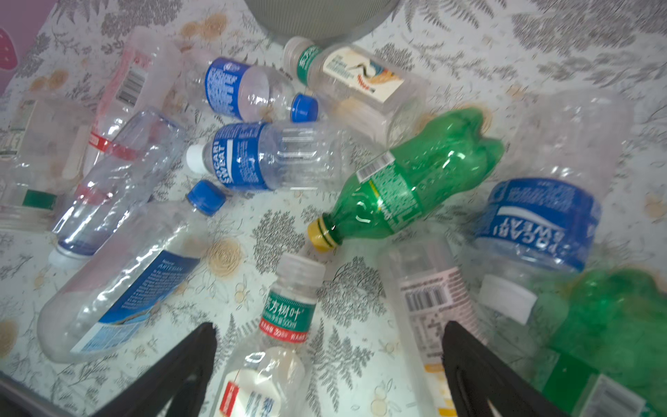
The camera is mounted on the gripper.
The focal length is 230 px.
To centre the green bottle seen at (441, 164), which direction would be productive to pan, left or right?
right

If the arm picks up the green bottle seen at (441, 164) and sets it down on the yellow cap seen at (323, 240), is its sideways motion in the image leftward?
yes

